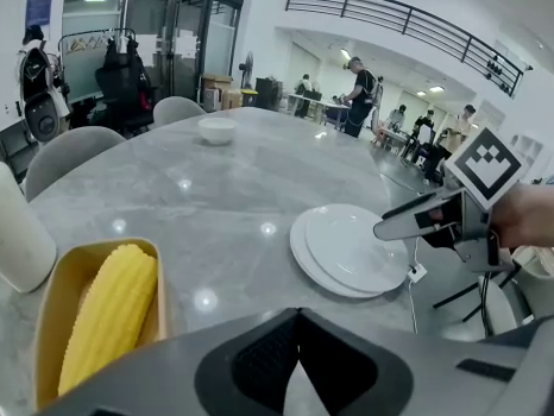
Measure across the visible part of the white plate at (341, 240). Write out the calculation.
Real size ≈ 15.7 cm
Edges: (317, 208), (393, 288)
Apparent size = √((393 − 317)² + (288 − 208)²) = 110 px
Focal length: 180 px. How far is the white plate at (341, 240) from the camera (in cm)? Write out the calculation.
Depth = focal length × real size ÷ apparent size = 180 × 15.7 ÷ 110 = 25.7 cm
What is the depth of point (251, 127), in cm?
56.7
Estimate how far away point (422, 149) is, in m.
3.372
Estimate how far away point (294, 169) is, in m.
0.400
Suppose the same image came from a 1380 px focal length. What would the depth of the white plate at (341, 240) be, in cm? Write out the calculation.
Depth = focal length × real size ÷ apparent size = 1380 × 15.7 ÷ 110 = 197.0 cm
